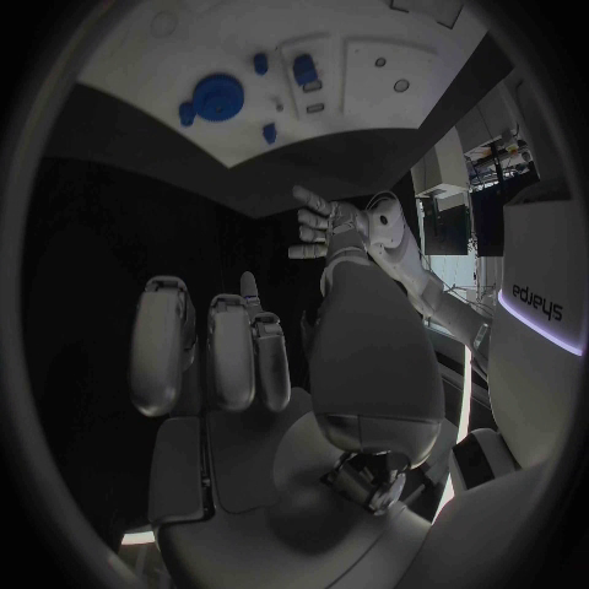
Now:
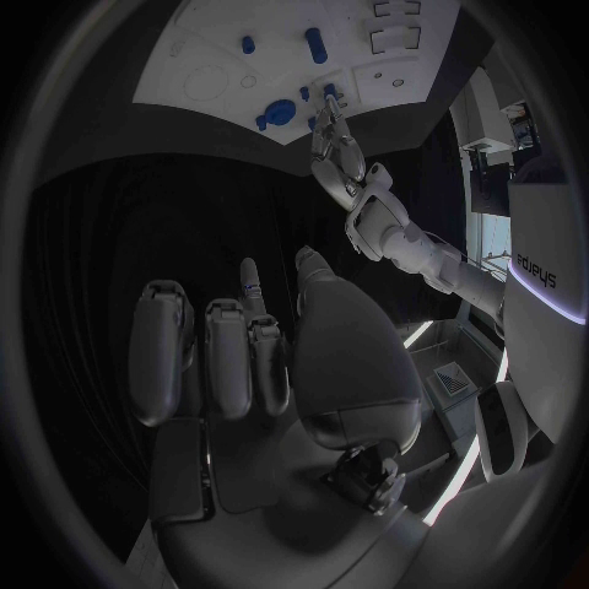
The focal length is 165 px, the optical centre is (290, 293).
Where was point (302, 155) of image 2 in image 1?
[253, 187]
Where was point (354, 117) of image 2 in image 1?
[327, 136]
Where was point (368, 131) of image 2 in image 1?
[340, 163]
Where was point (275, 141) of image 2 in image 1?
[215, 159]
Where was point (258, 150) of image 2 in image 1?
[191, 170]
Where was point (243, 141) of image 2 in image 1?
[167, 151]
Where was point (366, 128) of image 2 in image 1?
[340, 154]
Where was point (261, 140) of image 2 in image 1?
[195, 153]
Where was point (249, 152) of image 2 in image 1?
[179, 172]
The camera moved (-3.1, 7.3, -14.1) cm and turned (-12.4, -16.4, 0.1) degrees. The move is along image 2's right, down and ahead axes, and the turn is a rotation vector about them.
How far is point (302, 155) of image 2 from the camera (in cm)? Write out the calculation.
In image 1: (253, 187)
Lens distortion: too large to triangulate
Depth ≈ 51.0 cm
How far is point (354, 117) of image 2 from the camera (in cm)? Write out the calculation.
In image 1: (327, 136)
Lens distortion: too large to triangulate
Depth ≈ 30.3 cm
